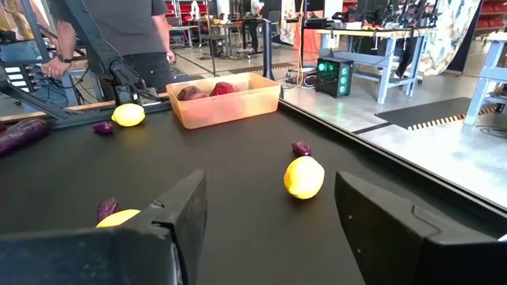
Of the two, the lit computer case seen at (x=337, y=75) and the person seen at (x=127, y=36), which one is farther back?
lit computer case
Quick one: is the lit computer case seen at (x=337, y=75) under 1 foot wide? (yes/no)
no
